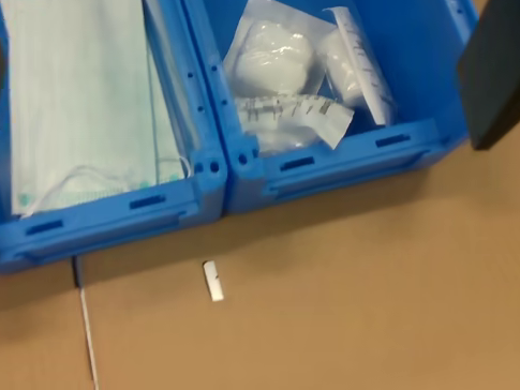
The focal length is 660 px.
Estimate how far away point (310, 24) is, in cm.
46.0
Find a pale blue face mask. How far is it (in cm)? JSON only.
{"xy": [89, 118], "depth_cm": 44.2}
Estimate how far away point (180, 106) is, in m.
0.392
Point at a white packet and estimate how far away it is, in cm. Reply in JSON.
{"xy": [286, 123], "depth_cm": 41.2}
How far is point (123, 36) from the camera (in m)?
0.466
